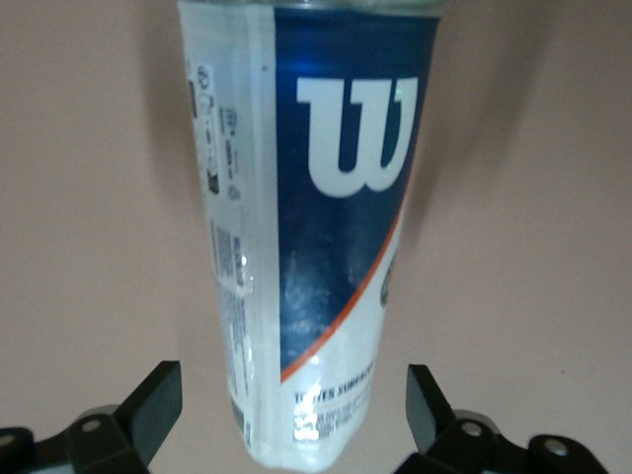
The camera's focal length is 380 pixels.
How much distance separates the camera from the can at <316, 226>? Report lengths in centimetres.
The depth is 11.0 centimetres.
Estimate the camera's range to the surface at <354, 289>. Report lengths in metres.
Close to 0.128 metres.
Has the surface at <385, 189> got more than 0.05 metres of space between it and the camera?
Yep
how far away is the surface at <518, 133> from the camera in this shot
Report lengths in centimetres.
16.8 centimetres from the camera.
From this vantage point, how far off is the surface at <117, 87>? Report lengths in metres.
It's roughly 0.159 metres from the lens.
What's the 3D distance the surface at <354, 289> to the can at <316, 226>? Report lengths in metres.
Estimated: 0.029 metres.
